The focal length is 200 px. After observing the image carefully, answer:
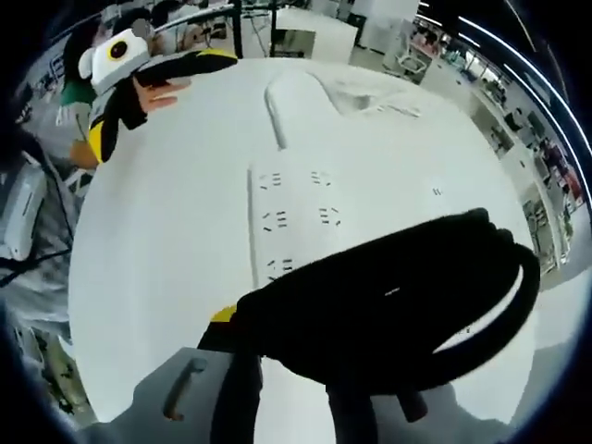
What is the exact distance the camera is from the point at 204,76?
0.36 meters

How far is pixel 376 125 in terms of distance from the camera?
12.06 inches

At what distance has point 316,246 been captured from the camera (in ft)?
0.57

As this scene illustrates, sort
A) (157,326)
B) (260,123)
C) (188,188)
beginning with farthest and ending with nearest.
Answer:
(260,123) > (188,188) > (157,326)

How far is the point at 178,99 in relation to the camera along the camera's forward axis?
1.009 ft

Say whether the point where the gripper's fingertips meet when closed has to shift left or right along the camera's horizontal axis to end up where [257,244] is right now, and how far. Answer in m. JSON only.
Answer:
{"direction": "left", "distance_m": 0.046}

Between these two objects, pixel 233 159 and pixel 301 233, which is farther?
pixel 233 159

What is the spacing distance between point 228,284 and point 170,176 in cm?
16.8

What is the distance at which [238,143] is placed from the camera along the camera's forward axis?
0.25 m

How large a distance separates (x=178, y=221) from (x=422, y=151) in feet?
1.35

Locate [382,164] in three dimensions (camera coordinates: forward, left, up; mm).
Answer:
(264, -131, 86)

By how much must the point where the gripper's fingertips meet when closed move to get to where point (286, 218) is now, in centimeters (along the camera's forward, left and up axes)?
(5.4, 1.9, 5.8)

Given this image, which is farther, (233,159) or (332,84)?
(332,84)

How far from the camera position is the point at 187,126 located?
0.877 ft

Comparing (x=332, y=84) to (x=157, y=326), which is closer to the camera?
(x=157, y=326)

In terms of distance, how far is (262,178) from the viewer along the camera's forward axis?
20.2cm

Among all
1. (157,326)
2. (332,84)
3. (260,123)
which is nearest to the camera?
(157,326)

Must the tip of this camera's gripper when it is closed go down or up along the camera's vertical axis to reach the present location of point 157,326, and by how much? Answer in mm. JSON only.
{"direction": "down", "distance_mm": 58}

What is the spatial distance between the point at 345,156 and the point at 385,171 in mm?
63

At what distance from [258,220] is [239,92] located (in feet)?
0.97

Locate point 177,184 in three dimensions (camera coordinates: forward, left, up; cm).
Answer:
(21.9, 15.3, 4.8)

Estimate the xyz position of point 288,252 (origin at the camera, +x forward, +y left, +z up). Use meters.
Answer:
(0.168, 0.006, -0.027)

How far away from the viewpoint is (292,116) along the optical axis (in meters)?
0.29

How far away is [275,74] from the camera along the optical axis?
14.32 inches

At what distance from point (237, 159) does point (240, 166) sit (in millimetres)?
15

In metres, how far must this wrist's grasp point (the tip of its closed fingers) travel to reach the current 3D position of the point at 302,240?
0.06
